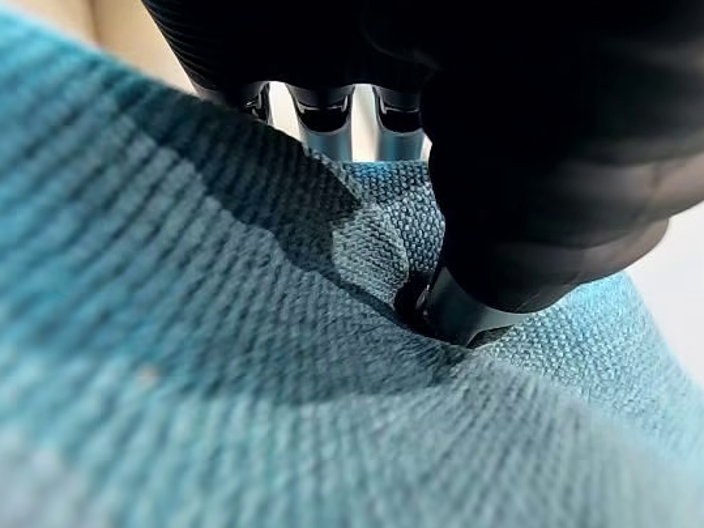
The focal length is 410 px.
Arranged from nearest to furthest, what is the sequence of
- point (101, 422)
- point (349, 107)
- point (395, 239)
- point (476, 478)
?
point (101, 422), point (476, 478), point (395, 239), point (349, 107)

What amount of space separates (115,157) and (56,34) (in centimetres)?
1.7

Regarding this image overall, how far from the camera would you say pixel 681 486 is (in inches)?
3.69

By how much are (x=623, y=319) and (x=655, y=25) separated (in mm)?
96

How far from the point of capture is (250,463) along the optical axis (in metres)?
0.059

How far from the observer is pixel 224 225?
0.079 meters

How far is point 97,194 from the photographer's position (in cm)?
6.4

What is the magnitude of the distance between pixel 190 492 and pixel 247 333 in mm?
26

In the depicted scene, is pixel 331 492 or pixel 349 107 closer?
pixel 331 492

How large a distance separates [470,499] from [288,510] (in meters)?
0.034

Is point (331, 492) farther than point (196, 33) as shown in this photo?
No

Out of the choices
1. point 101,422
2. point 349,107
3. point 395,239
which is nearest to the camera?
point 101,422

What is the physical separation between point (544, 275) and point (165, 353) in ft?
0.212

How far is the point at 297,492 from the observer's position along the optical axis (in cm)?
5.8

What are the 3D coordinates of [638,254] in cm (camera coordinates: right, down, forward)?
(4.8, -0.2, 6.8)

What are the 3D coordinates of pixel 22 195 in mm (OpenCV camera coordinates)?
(-43, -9, 56)

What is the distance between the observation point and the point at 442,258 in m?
0.084

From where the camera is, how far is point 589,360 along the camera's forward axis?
107 mm

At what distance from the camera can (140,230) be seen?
2.68 inches

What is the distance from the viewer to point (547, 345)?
10.5cm

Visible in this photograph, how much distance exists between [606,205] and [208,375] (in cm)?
6.4

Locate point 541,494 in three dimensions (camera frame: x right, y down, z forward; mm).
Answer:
(37, 45, 77)
